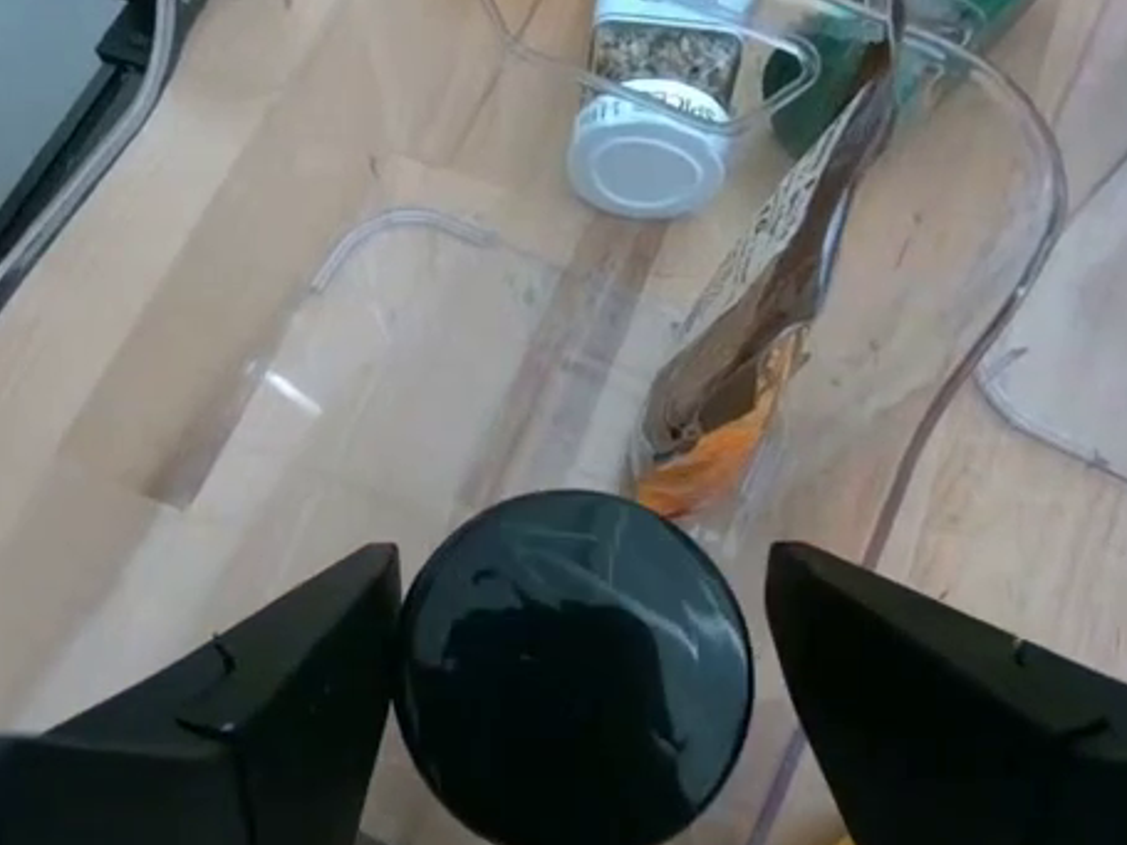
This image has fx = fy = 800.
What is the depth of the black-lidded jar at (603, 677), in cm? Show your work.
Actual size ≈ 3.9 cm
Edges: (397, 677), (751, 677)
Size in the image = 751 − 397 = 354 px
Depth = focal length × actual size / size in the image = 800 × 3.9 / 354 = 8.8 cm
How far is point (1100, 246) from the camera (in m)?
0.238
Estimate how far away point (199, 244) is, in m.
0.252
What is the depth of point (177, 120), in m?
0.269
